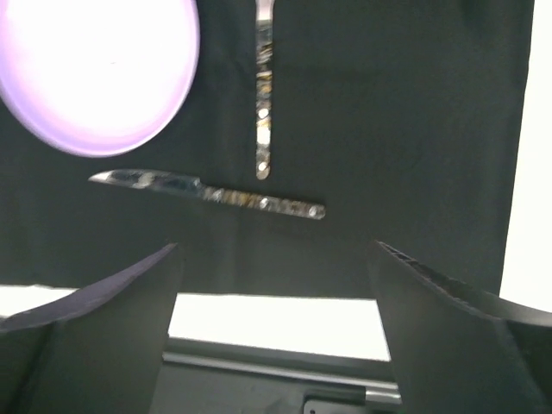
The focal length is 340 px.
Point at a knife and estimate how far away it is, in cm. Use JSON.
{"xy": [161, 181], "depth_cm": 32.8}
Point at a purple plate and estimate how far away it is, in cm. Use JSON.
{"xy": [98, 72], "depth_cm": 31.0}
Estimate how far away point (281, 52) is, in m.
0.286
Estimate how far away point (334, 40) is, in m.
0.278
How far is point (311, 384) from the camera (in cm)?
36.4
